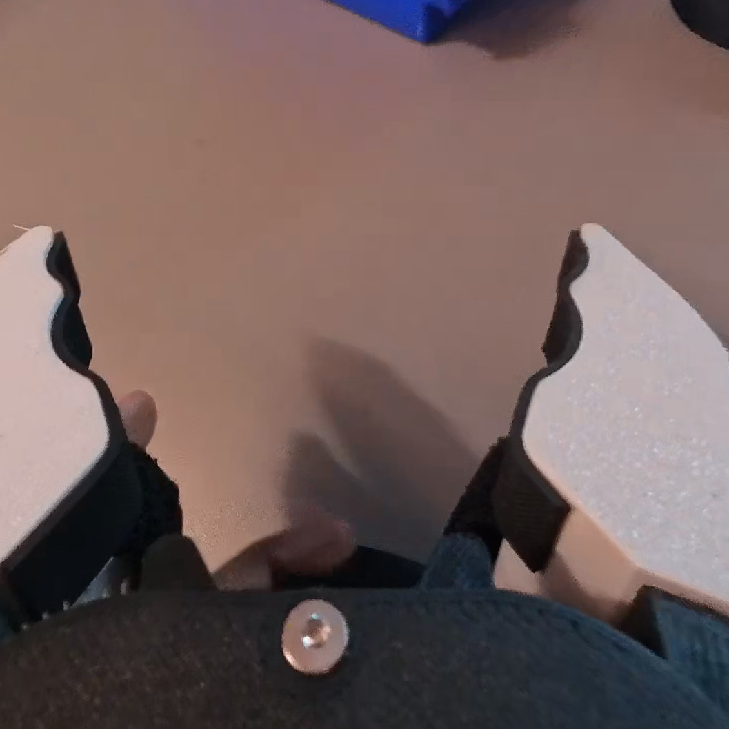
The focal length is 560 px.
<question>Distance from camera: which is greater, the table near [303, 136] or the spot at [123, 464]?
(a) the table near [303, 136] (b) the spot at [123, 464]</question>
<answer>a</answer>
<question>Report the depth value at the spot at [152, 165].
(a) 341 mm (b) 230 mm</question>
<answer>b</answer>
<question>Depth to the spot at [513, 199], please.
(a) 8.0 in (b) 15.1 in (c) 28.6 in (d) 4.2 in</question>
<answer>a</answer>
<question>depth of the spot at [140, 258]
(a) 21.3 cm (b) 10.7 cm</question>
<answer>a</answer>
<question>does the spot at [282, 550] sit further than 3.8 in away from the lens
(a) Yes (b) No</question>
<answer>a</answer>
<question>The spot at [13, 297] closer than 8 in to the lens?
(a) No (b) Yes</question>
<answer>b</answer>
